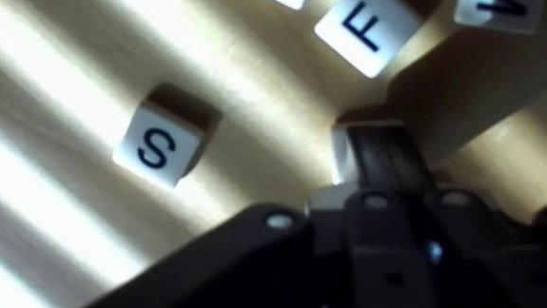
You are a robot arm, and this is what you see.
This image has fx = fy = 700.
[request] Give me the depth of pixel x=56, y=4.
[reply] 0.172 m
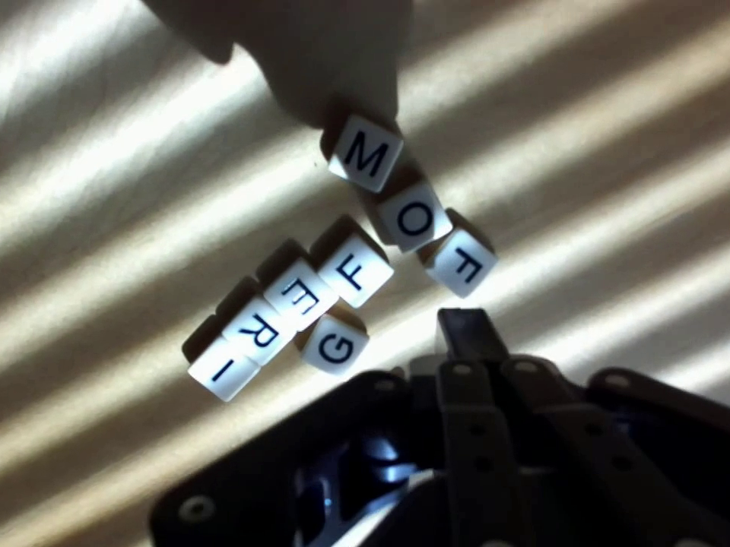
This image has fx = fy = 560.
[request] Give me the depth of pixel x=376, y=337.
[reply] 0.194 m
